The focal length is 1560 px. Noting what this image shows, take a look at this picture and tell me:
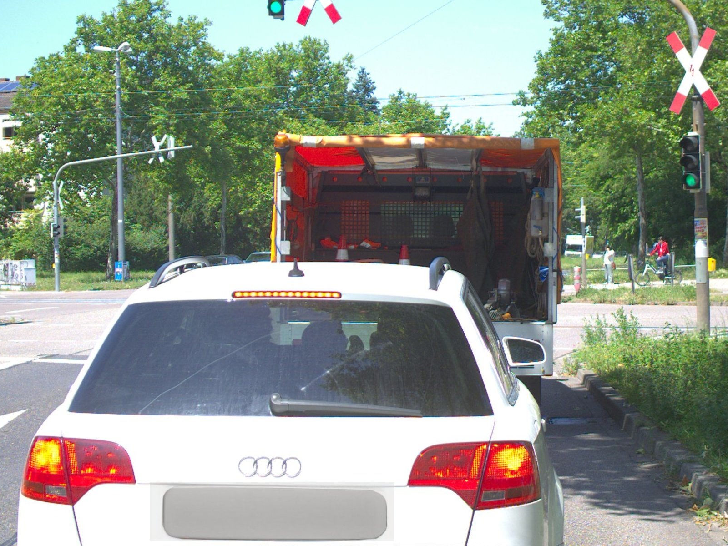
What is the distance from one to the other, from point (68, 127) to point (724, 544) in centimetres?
7272

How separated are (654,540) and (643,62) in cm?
5475

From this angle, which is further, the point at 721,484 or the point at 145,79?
the point at 145,79

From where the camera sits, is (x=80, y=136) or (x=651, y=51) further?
(x=80, y=136)

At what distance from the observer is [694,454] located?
10598mm

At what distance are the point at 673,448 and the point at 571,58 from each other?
58.2m

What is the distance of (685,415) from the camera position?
11624 millimetres

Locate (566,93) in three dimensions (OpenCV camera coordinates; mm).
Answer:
(9027, -7990, 69456)

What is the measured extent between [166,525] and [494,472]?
0.93 metres

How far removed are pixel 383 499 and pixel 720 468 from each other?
5750mm

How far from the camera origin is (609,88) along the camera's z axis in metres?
71.9

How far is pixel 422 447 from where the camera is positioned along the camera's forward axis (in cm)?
438

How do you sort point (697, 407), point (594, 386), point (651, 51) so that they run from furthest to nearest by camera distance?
point (651, 51)
point (594, 386)
point (697, 407)

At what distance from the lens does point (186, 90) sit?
75390mm

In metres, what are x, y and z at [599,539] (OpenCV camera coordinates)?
(1.23, 1.38, 8.12)

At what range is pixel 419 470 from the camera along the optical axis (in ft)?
14.2

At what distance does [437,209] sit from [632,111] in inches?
1848

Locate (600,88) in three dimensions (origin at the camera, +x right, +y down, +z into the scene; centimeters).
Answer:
(1078, -835, 7092)

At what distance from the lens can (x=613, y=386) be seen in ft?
51.5

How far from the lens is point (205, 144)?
7760 cm

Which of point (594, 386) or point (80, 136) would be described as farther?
point (80, 136)

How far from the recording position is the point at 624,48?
67.8m

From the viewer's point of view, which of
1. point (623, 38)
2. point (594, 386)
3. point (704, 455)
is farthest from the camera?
point (623, 38)
